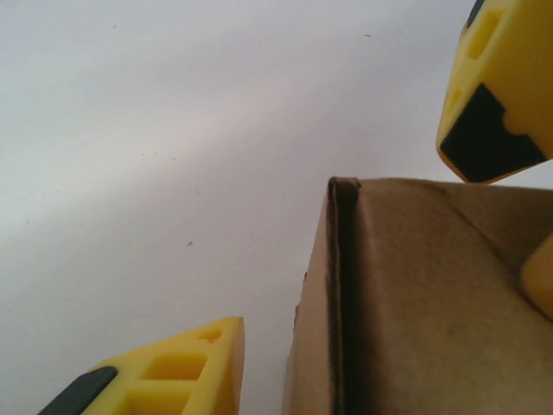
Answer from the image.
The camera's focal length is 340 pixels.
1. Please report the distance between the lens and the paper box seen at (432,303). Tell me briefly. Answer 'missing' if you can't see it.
6.0 centimetres from the camera.
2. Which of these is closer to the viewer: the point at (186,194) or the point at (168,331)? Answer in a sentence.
I'd say the point at (168,331).
